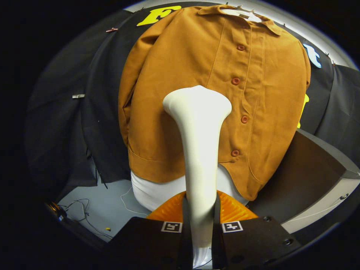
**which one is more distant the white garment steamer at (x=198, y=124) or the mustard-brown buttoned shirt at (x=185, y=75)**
The mustard-brown buttoned shirt

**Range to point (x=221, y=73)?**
About 18.8 cm

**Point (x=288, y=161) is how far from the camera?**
About 17.3 cm

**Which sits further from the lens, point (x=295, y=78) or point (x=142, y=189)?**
Point (x=142, y=189)

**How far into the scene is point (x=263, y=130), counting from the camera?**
About 19.6 cm

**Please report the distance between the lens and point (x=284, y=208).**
About 13.0 cm

